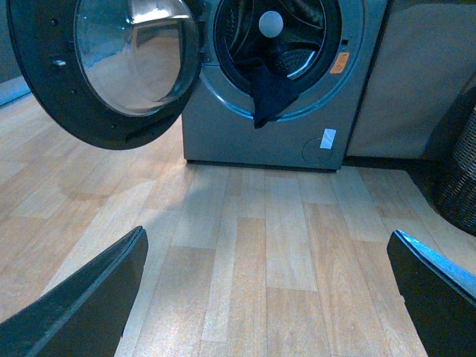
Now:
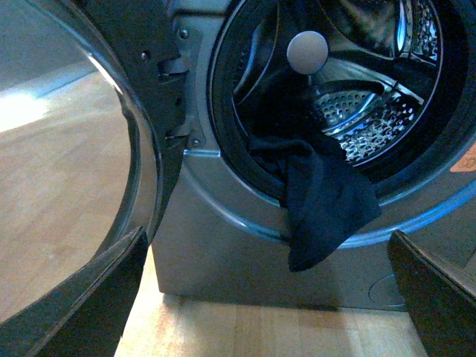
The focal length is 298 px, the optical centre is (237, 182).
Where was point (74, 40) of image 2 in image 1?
moved
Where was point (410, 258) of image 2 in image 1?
on the gripper
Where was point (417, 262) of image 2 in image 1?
on the gripper
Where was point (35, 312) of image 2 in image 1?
on the gripper
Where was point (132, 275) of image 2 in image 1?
on the gripper
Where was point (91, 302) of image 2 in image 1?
on the gripper
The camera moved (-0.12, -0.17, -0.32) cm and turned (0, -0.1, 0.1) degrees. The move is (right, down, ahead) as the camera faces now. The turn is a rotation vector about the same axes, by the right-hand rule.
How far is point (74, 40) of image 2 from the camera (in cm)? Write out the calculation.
In image 1: it moved, so can't triangulate
Estimated depth ≈ 22.0 cm
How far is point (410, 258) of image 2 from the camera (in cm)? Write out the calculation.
In image 1: it moves with the camera, so can't triangulate
Estimated depth ≈ 8.6 cm
